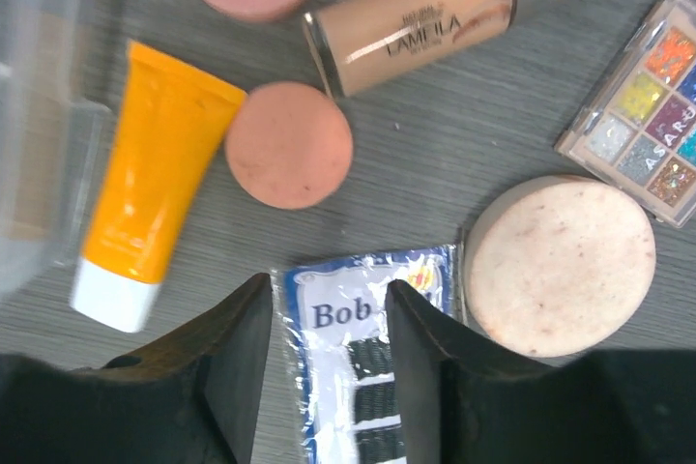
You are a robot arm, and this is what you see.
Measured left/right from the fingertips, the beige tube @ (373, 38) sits 1.6 centimetres right.
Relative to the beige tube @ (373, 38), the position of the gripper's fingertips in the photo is lower.
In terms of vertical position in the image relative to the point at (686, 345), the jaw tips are further up.
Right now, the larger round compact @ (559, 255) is 11.3 centimetres from the gripper tips.
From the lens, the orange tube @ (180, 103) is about 16.3 centimetres away.
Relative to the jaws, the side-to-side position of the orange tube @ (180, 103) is 5.8 centimetres left.
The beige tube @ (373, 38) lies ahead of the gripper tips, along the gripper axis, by 6.1 centimetres.
